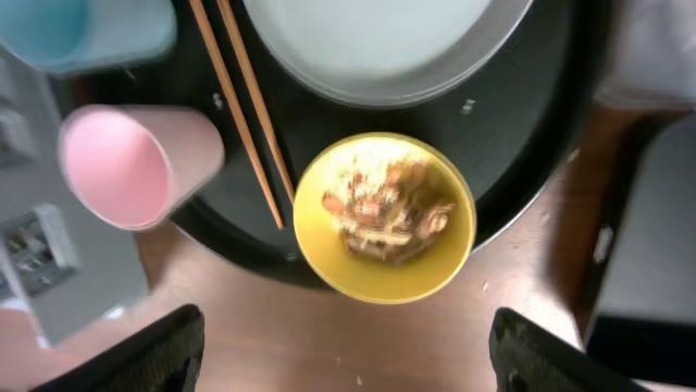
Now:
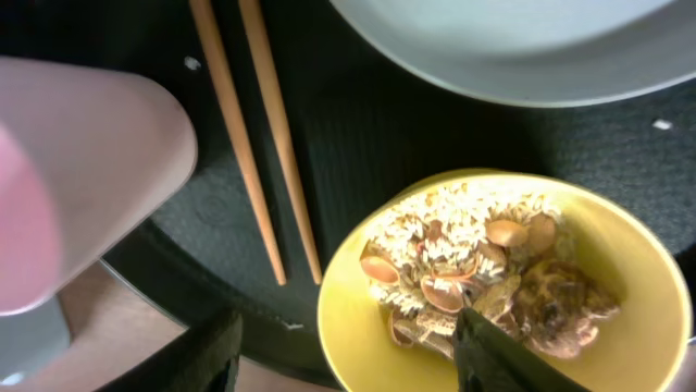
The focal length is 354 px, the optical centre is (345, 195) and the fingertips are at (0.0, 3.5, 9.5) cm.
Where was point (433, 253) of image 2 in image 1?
[359, 193]
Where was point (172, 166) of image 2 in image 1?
[211, 158]
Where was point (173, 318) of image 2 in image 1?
[220, 257]
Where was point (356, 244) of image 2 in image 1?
[314, 190]
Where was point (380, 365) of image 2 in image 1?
[343, 265]
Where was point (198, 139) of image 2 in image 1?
[224, 144]
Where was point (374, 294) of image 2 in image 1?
[334, 224]
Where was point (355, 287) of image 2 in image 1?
[318, 216]
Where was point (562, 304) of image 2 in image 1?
[422, 206]
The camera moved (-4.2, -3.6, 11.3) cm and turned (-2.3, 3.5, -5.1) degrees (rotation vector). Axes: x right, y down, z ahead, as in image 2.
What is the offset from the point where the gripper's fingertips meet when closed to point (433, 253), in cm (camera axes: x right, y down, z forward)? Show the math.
Match in image 1: (359, 193)
Lens distortion: small
Corrected for the turn = (359, 193) rotated by (2.3, -3.5, 5.1) degrees = (338, 179)
Parallax in x = 338 - 433 = -95 px
Pixels from centre = 338 - 345 = -7 px
Depth = (focal length * move right - pixels from centre * move ahead) / parallax = (354 * (-4.2) - (-7) * 11.3) / (-95) = (-1486.8 - (-79.1)) / (-95) = -1407.7 / (-95) = 14.8 cm
Right of the camera = (x - centre x) * depth / focal length = (433 - 345) * 14.8 / 354 = 3.7 cm
Down from the camera = (y - centre y) * depth / focal length = (253 - 195) * 14.8 / 354 = 2.4 cm
Offset = (right, down, depth) - fingertips = (3.7, 2.4, 14.8) - (0.0, 3.5, 9.5) = (3.7, -1.1, 5.3) cm
Between the fingers? no
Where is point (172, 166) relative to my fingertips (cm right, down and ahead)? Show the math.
Match in image 1: (211, 158)
Lens distortion: small
Corrected for the turn = (211, 158) rotated by (2.3, -3.5, 5.1) degrees = (189, 129)
Parallax in y = 129 - 166 = -37 px
Pixels from centre = 129 - 195 = -66 px
Depth = (focal length * move down - pixels from centre * move ahead) / parallax = (354 * (-3.6) - (-66) * 11.3) / (-37) = (-1274.4 - (-745.8)) / (-37) = -528.6 / (-37) = 14.3 cm
Right of the camera = (x - centre x) * depth / focal length = (172 - 345) * 14.3 / 354 = -7.0 cm
Down from the camera = (y - centre y) * depth / focal length = (166 - 195) * 14.3 / 354 = -1.2 cm
Offset = (right, down, depth) - fingertips = (-7.0, -1.2, 14.3) - (0.0, 3.5, 9.5) = (-7.0, -4.7, 4.8) cm
Between the fingers? no
